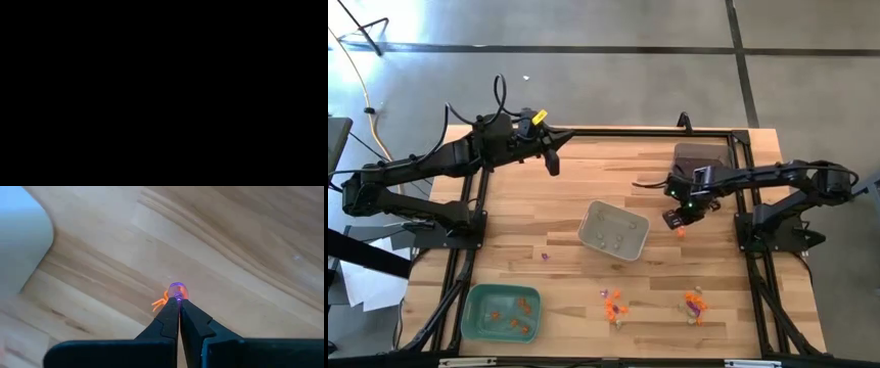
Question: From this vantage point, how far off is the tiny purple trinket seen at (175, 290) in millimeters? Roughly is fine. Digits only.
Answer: 143

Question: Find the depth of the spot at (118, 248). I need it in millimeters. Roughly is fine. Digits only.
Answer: 139

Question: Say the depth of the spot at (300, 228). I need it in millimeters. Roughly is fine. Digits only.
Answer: 108

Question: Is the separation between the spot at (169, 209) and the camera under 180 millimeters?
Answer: Yes.

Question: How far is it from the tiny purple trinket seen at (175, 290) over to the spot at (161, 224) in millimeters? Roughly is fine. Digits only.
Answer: 56

